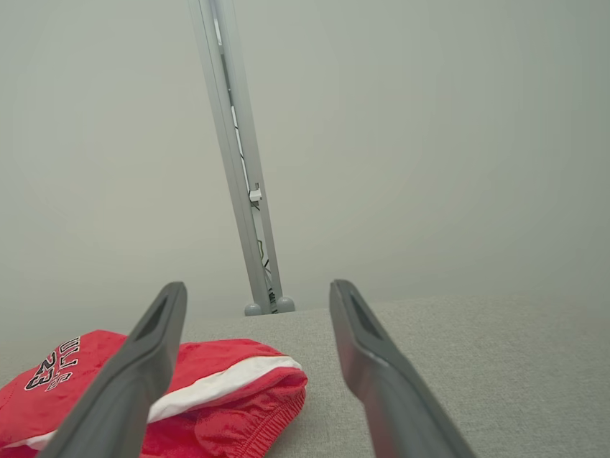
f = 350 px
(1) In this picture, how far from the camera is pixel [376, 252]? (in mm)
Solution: 757 mm
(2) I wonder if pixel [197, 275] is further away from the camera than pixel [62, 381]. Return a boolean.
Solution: true
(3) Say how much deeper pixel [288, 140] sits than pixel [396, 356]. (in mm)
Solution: 601 mm
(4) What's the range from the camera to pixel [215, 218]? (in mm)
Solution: 714 mm
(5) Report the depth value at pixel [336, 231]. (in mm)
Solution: 741 mm
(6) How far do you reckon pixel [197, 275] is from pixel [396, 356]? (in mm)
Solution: 719 mm
